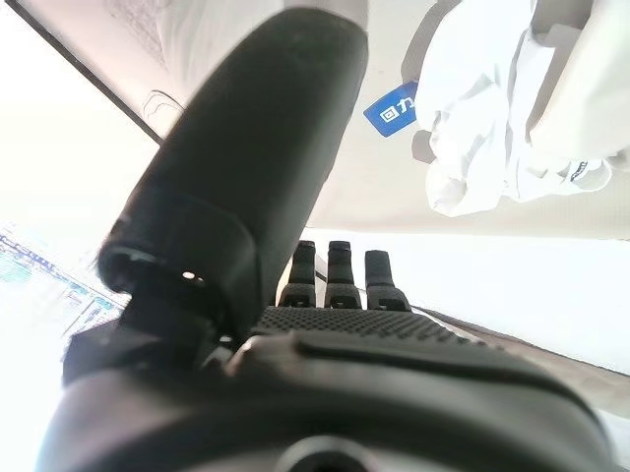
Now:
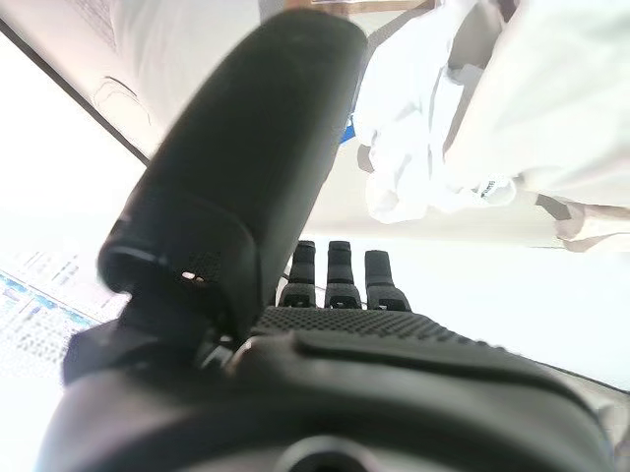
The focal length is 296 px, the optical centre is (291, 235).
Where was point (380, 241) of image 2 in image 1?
[437, 238]
